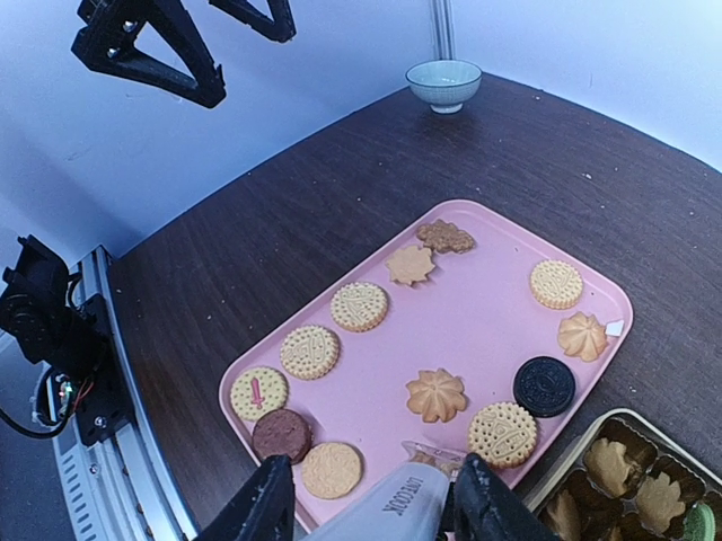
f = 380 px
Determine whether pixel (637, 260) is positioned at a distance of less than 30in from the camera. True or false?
true

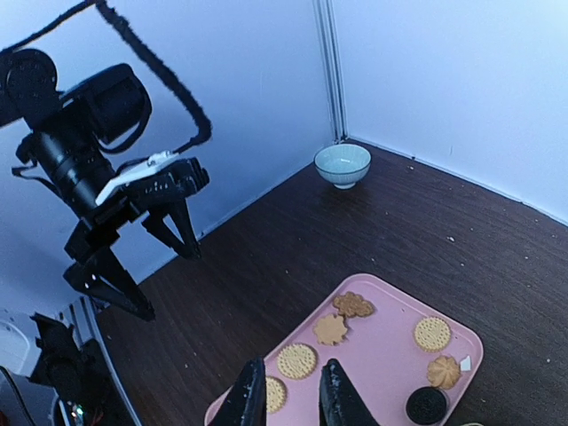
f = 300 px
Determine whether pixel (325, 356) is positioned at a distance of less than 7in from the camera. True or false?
false

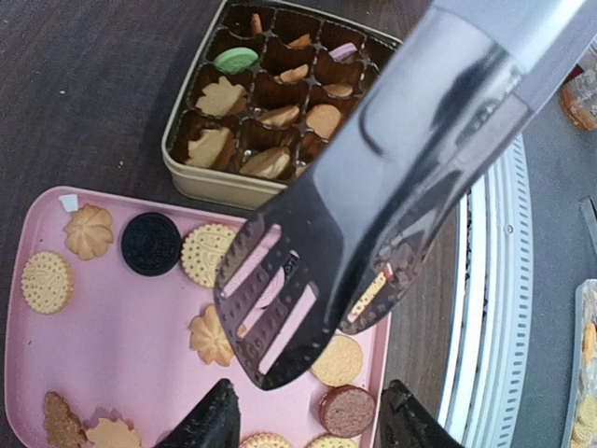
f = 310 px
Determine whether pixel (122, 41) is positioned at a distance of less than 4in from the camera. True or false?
false

